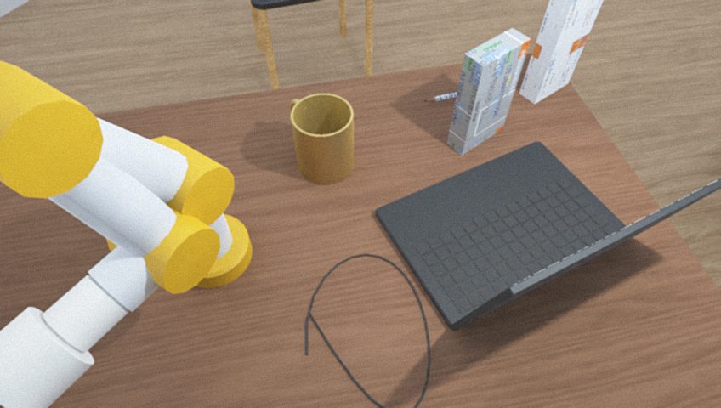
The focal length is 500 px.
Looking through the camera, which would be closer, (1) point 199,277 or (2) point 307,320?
(1) point 199,277

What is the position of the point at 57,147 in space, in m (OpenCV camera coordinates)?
(-0.218, -0.041, 0.357)

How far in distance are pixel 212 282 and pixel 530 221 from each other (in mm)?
439

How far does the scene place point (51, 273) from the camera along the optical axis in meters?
0.665

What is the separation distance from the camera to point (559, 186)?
2.425ft

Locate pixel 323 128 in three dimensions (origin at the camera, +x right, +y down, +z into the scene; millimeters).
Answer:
(-58, -118, 777)

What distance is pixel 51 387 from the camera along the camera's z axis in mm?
444

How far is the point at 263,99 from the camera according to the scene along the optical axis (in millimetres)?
873

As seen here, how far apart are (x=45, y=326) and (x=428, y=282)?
1.379ft

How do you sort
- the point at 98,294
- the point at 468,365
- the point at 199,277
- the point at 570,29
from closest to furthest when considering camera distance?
1. the point at 98,294
2. the point at 199,277
3. the point at 468,365
4. the point at 570,29

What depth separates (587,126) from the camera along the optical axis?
32.77 inches

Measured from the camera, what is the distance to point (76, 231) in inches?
27.76

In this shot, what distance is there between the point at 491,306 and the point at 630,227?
6.05 inches

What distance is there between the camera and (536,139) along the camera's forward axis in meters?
0.813

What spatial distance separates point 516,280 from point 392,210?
7.59 inches

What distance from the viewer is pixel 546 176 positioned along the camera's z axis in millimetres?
751

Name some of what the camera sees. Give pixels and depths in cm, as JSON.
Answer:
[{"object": "box", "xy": [486, 89], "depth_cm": 70.1}, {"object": "mug", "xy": [326, 150], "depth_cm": 69.5}, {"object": "laptop", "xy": [506, 230], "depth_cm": 69.2}]

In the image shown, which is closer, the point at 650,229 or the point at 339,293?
the point at 339,293
